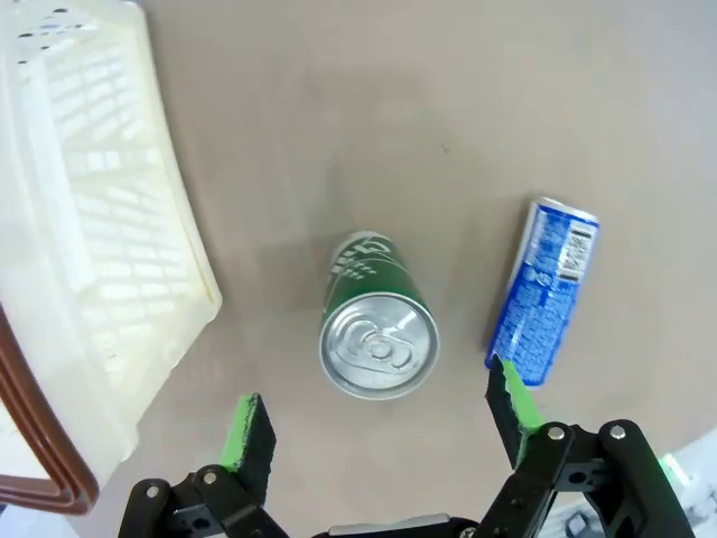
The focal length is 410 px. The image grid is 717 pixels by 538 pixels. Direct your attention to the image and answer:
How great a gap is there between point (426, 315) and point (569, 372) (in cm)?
24.7

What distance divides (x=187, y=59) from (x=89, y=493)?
0.274 metres

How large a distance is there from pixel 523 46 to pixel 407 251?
0.591 feet

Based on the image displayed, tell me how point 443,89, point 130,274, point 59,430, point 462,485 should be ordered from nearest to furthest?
point 59,430
point 130,274
point 443,89
point 462,485

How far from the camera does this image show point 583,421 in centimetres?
35.3

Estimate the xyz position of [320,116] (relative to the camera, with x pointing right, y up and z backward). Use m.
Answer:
(-0.027, 0.109, -0.265)

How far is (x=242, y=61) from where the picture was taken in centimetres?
25.1

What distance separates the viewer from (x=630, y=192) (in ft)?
0.935

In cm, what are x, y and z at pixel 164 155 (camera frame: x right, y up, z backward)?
(-13.7, 8.4, -25.5)

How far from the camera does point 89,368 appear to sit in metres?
0.133

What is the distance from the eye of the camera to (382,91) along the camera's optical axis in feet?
0.857

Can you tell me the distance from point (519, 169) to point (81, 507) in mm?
324

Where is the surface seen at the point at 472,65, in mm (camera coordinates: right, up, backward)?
(80, 149, -256)

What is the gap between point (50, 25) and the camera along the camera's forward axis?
0.414ft

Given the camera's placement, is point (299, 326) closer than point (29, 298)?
No

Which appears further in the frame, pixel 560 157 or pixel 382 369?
pixel 560 157

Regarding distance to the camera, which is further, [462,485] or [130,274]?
[462,485]

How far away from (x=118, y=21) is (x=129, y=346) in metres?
0.211

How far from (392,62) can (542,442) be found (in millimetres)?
251

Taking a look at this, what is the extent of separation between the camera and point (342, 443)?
1.139ft

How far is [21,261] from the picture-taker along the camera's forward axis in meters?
0.106

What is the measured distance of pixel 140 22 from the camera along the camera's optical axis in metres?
0.228

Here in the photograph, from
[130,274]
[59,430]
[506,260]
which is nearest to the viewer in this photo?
[59,430]
